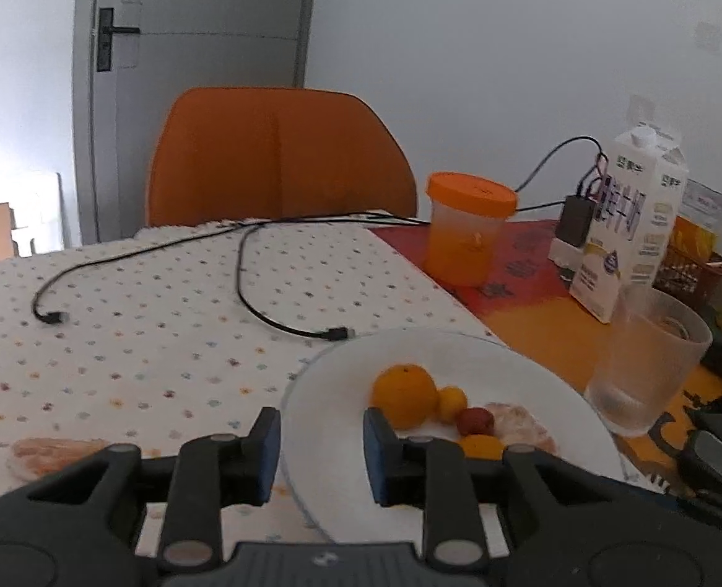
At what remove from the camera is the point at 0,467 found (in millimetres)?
201

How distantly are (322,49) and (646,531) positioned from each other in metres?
1.79

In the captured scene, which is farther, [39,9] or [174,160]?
[39,9]

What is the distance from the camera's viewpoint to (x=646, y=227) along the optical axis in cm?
43.1

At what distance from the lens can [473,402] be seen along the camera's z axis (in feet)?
1.03

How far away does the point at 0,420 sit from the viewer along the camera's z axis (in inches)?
9.10

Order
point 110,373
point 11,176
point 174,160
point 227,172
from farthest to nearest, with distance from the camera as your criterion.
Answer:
1. point 11,176
2. point 227,172
3. point 174,160
4. point 110,373

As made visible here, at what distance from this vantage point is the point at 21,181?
4.212ft

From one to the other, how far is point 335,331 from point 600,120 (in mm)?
727

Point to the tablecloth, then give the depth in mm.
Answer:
(131, 328), 348 mm

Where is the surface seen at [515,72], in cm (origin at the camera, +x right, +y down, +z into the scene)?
(35.3, -49.4, 91.3)

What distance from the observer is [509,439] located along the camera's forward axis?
0.905 feet

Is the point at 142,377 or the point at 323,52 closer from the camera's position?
the point at 142,377

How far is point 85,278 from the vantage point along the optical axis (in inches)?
16.04

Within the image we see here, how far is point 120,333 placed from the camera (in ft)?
1.12

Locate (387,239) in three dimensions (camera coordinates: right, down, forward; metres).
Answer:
(0.035, -0.069, 0.594)

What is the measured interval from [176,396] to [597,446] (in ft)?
0.93

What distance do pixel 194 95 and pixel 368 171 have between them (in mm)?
337
